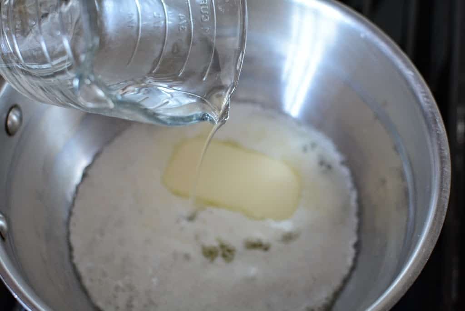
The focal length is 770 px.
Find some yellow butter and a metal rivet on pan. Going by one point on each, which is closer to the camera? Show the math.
Yellow butter: at (234, 179), depth ≈ 39.5 cm
Metal rivet on pan: at (13, 120), depth ≈ 35.2 cm
Comparison: 35.2 < 39.5
Answer: metal rivet on pan
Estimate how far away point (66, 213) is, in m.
0.38
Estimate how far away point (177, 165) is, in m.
0.40
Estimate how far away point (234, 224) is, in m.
0.38
